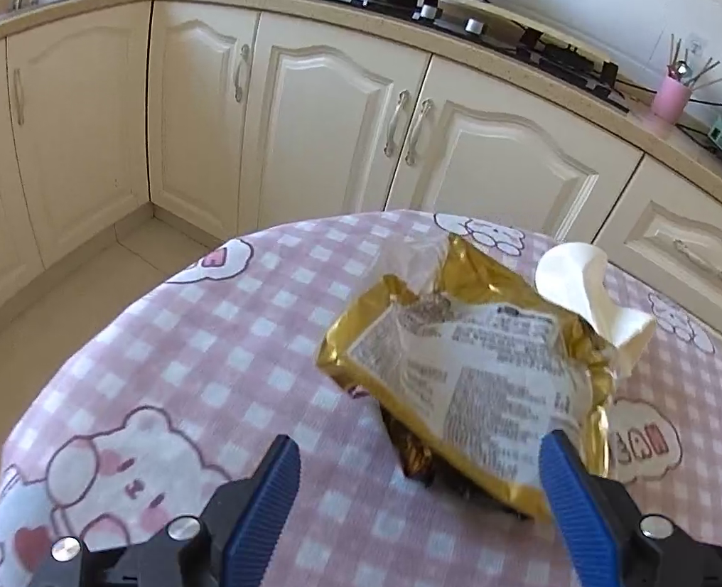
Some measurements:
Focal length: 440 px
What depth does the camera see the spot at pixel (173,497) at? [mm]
approx. 157 mm
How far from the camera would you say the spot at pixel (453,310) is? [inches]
approx. 7.0 in
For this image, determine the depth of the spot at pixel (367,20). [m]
approx. 0.707 m
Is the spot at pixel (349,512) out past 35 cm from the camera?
nope
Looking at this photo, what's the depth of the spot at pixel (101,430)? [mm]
approx. 170 mm
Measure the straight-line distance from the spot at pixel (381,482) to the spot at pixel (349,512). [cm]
approx. 2.1 cm
